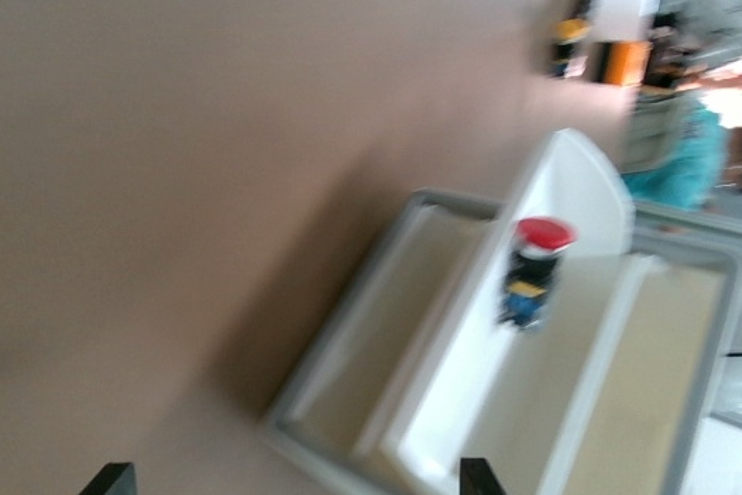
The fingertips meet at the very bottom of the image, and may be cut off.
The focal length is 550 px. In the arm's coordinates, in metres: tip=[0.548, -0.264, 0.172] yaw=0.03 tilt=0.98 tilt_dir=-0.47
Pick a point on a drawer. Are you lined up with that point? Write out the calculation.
Drawer: pixel (456, 401)
Where the gripper would land if lowered vertically: (19, 293)
Error right in the picture ≈ 0.216 m
Error up in the picture ≈ -0.155 m
Picture right, in the arm's axes = (cos(yaw), sin(yaw)) = (cos(0.03), sin(0.03)) = (1.000, 0.030)
Picture up, in the arm's axes = (-sin(yaw), cos(yaw)) = (-0.030, 1.000)
Move = error right × picture right + error up × picture up = 0.216 × (1.000, 0.030) + (-0.155) × (-0.030, 1.000) = (0.221, -0.149) m
Target = tip + move = (0.548, -0.264) + (0.221, -0.149) = (0.769, -0.413) m
Distance to move = √(0.221² + (-0.149)²) = 0.267 m
Lined up (within 0.02 m)? 0.267 ≥ 0.02, so no
